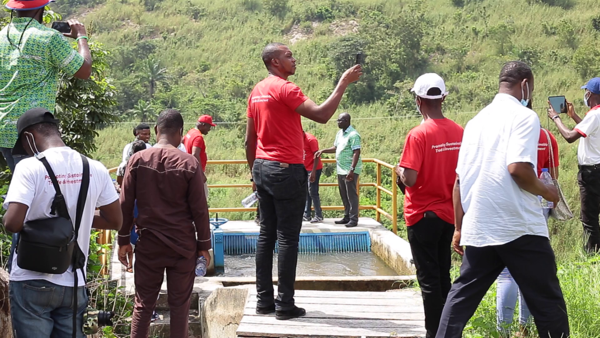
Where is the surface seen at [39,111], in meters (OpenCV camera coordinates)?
(-1.32, -0.29, 3.28)

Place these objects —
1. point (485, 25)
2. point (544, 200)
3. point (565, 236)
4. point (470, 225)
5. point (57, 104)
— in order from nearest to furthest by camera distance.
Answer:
point (470, 225) → point (544, 200) → point (57, 104) → point (565, 236) → point (485, 25)

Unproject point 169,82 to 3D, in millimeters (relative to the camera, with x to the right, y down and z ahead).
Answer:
(-7906, -5218, 39156)

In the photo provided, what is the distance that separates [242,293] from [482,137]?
3085mm

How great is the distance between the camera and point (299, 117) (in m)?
4.88

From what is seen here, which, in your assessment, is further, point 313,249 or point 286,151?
point 313,249

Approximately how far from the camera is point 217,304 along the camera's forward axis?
5.99 meters

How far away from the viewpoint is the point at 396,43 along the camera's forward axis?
36.9 metres

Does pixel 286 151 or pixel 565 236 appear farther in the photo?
pixel 565 236

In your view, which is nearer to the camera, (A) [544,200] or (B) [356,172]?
(A) [544,200]

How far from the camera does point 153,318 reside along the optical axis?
6449mm

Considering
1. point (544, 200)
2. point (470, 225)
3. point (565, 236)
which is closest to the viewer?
point (470, 225)

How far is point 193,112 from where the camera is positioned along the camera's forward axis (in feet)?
113

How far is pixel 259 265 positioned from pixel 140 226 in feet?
3.39

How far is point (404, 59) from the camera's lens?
36.2 metres

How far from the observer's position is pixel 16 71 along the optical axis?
13.2ft

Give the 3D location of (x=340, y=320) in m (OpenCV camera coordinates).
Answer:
(0.31, 1.16, 4.97)

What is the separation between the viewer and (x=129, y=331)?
5.83 m

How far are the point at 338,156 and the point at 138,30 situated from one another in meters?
42.1

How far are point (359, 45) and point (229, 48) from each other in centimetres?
1219

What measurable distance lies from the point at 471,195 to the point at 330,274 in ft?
18.4

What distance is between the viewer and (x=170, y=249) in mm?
4488

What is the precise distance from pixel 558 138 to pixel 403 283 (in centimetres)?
1875
